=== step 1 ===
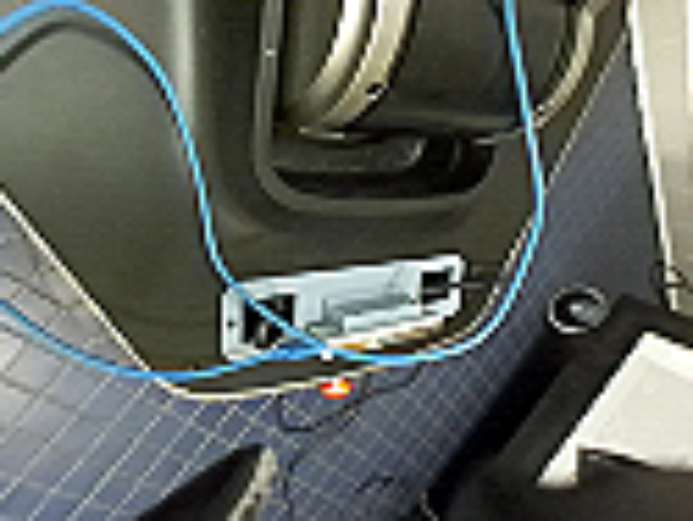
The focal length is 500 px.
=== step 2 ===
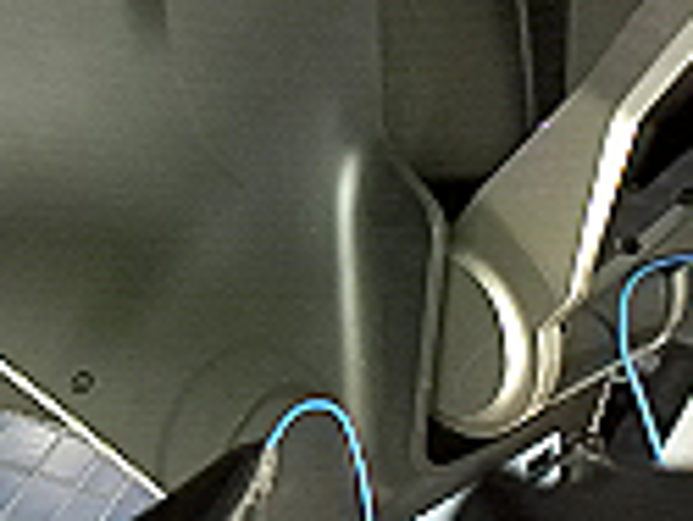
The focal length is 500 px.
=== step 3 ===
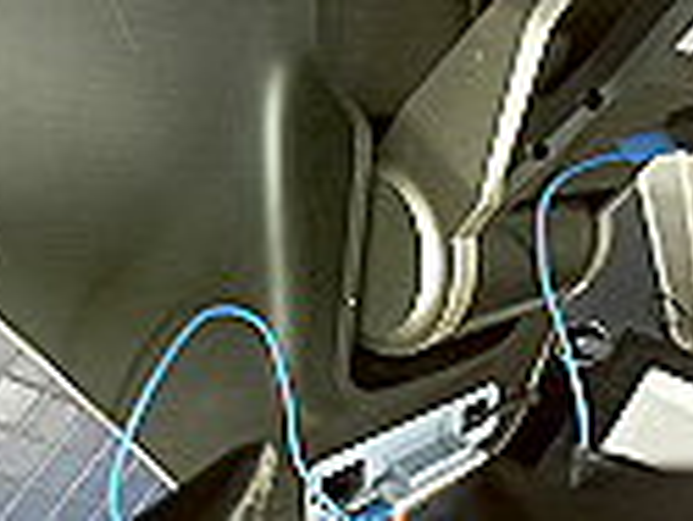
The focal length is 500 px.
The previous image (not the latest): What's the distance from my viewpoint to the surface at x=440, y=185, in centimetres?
36.3 centimeters
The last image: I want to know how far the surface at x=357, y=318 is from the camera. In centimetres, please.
30.8 centimeters
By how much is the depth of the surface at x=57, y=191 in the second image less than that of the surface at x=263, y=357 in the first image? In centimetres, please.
10.8 centimeters
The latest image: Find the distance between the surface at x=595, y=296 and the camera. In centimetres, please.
141.9 centimeters
